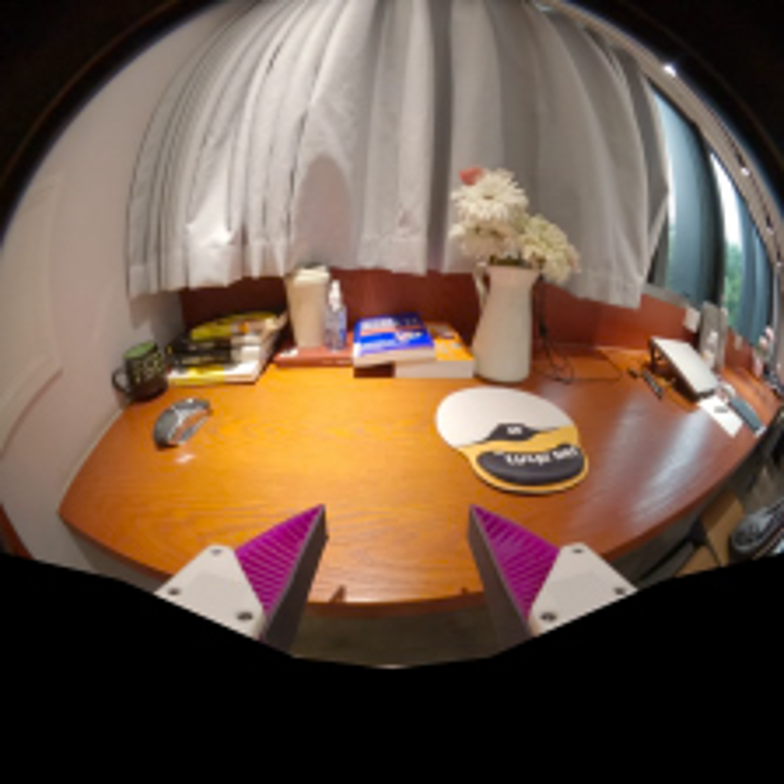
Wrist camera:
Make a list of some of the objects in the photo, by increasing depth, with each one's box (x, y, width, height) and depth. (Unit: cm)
computer mouse: [154, 399, 56, 49], 37.7 cm
white flower: [452, 168, 76, 56], 38.1 cm
mouse pad: [438, 388, 150, 106], 40.1 cm
white flower: [518, 217, 60, 67], 40.2 cm
white flower: [452, 220, 66, 42], 43.4 cm
dark mug: [112, 340, 56, 59], 43.5 cm
yellow book: [168, 357, 94, 28], 52.0 cm
white vase: [472, 262, 67, 120], 53.0 cm
beige cup: [284, 266, 45, 80], 54.5 cm
yellow book: [189, 312, 95, 28], 55.1 cm
yellow book: [396, 322, 80, 56], 55.8 cm
clear spray bottle: [326, 280, 20, 70], 55.8 cm
red book: [273, 336, 81, 32], 58.9 cm
blue book: [354, 312, 84, 56], 59.5 cm

